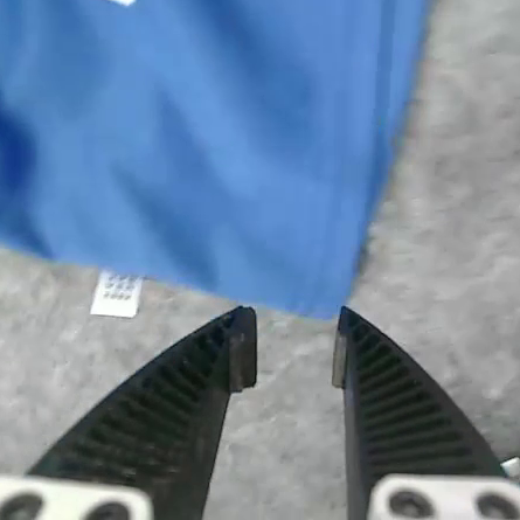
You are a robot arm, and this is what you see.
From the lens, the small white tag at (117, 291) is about 20.2 cm away.
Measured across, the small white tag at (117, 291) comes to 1.7 cm.
